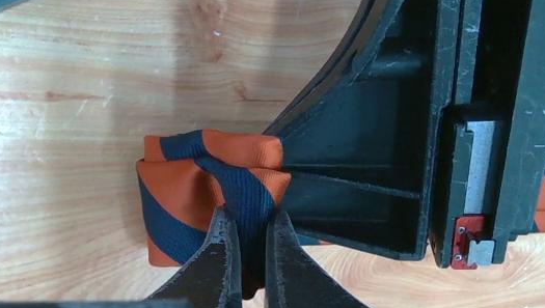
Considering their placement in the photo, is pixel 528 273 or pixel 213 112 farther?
pixel 528 273

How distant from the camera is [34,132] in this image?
162 millimetres

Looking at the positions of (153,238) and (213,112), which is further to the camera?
(213,112)

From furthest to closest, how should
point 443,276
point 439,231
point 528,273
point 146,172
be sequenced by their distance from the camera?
point 528,273
point 443,276
point 146,172
point 439,231

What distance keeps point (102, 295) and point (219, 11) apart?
12.7 cm

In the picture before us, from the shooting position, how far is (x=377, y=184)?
0.14 meters

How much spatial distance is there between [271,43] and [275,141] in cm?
7.7

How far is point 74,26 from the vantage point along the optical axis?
0.539ft

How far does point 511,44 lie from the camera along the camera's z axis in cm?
10.8

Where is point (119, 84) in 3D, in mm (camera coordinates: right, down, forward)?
(-60, -27, 174)

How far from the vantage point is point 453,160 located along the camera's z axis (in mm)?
121

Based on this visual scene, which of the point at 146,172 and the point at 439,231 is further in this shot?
the point at 146,172

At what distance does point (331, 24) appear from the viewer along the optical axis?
0.703ft

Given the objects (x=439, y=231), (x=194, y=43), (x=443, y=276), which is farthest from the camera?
(x=443, y=276)

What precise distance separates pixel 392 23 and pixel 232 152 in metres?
0.06

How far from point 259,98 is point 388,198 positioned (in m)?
0.08

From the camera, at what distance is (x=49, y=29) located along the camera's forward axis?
0.16m

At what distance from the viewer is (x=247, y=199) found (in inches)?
5.16

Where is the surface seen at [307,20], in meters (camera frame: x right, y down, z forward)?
(0.016, -0.061, 0.208)

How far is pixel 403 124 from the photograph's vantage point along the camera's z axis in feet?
0.46

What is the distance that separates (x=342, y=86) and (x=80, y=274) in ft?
0.42

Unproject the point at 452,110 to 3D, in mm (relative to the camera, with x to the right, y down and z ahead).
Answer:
(47, -11, 119)

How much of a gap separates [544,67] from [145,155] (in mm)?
126
